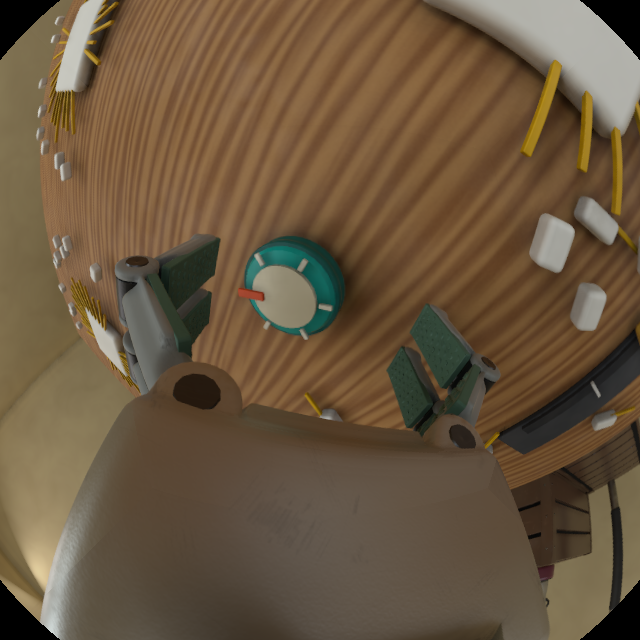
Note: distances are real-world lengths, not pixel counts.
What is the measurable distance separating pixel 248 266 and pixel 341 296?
64mm

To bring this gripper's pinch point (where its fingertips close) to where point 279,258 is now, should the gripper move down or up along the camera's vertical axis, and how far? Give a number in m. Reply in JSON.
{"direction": "up", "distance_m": 0.032}

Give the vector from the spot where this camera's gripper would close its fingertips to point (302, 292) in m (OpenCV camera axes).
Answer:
(-0.007, -0.012, 0.014)

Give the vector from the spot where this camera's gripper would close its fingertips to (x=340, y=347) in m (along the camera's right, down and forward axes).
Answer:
(0.019, 0.025, 0.066)

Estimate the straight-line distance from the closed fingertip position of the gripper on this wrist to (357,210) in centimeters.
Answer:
6.4

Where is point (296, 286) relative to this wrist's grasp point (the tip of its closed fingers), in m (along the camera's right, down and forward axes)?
(-0.011, -0.016, 0.013)

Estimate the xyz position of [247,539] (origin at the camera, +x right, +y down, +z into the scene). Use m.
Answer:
(-0.008, 0.025, 0.019)

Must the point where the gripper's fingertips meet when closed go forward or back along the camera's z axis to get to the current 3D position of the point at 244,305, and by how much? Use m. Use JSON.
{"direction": "forward", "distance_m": 0.078}

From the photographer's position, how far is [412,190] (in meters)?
0.115

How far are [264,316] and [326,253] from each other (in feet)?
0.206

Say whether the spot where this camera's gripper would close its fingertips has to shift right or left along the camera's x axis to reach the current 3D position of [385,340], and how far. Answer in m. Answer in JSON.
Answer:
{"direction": "right", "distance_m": 0.051}

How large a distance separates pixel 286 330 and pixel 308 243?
0.205 feet

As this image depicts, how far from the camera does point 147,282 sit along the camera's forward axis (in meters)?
0.062

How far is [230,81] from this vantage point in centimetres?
10.2

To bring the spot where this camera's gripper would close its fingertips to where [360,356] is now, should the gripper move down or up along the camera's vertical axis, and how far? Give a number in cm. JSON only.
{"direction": "down", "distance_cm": 3.2}

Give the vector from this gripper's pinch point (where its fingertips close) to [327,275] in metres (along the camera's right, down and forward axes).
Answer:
(0.007, -0.022, 0.011)

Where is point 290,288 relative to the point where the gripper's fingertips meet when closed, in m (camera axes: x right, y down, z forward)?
(-0.014, -0.015, 0.015)

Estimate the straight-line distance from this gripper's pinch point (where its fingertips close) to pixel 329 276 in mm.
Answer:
26

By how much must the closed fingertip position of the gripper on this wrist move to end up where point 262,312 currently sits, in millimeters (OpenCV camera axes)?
(-36, -1, 36)

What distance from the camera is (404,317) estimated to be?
0.161 metres
